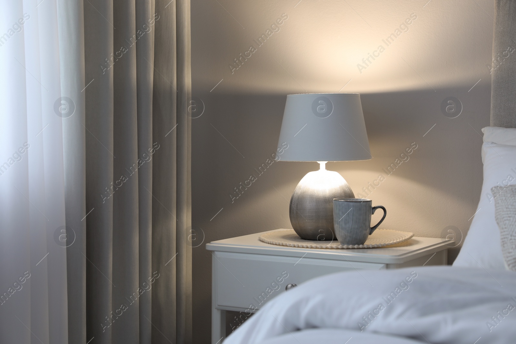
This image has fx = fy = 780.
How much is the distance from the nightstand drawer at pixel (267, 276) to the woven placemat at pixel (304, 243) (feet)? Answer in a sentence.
I get 0.4 ft.
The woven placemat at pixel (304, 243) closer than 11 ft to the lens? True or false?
true
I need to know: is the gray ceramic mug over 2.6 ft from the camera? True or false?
true
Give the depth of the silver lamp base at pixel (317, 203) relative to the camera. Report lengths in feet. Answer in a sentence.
I'd estimate 5.9 ft.
